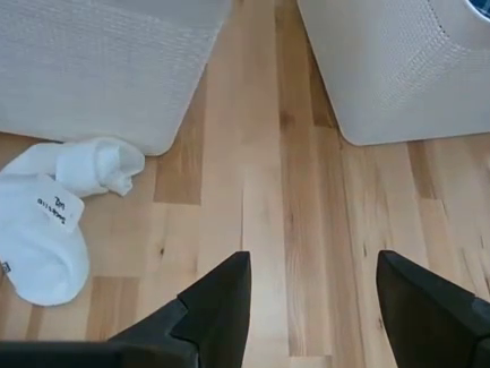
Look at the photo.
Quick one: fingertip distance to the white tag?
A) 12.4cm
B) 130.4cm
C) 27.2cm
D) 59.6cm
C)
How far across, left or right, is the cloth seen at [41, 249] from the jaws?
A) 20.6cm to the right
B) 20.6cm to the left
B)
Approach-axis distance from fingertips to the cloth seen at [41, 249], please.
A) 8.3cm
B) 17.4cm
B)
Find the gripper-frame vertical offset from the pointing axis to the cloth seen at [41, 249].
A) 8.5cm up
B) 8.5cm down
B)
